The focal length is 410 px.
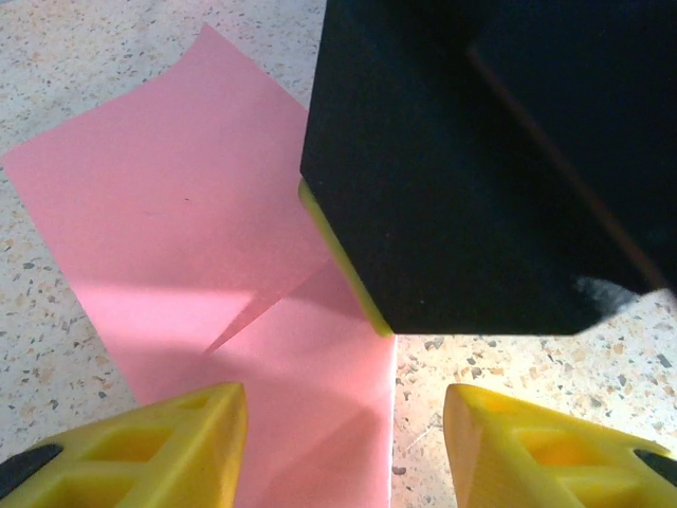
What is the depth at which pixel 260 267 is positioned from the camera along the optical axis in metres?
0.15

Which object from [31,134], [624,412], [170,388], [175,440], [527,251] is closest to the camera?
[527,251]

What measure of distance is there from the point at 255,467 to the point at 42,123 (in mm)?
198

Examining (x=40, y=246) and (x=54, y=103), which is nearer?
(x=40, y=246)

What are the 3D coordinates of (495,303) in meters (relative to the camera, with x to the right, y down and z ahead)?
(0.020, 0.006, 0.052)

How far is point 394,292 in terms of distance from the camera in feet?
0.22

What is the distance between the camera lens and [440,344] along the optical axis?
0.423 ft

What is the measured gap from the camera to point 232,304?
0.14 m

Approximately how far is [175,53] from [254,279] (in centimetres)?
14.4

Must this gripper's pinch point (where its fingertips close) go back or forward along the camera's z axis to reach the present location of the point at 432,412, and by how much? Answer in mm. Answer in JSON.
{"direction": "forward", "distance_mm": 28}

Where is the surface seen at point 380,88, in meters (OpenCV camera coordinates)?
(0.006, -0.023, 0.057)

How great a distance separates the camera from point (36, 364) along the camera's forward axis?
0.15 meters

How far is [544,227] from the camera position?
4.8 cm

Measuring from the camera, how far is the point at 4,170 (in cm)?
19.2

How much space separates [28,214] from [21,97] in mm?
82

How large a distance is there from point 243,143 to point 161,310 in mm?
78

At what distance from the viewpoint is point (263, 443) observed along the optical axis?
0.12 meters

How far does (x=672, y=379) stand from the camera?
115 millimetres

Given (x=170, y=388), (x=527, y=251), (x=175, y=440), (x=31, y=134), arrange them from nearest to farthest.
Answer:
1. (x=527, y=251)
2. (x=175, y=440)
3. (x=170, y=388)
4. (x=31, y=134)

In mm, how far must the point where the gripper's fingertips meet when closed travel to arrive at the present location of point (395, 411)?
35

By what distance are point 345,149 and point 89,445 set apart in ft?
0.21

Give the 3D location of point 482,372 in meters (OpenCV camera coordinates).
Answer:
(0.044, 0.036, 0.124)

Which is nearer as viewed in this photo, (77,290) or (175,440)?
(175,440)

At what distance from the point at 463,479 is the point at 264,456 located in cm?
6.3

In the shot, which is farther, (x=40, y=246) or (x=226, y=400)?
(x=40, y=246)

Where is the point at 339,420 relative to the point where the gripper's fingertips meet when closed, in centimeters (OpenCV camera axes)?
(-0.1, 1.6, 2.9)

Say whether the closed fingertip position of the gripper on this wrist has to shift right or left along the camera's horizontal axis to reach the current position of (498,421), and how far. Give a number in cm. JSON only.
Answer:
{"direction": "right", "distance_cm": 2.7}
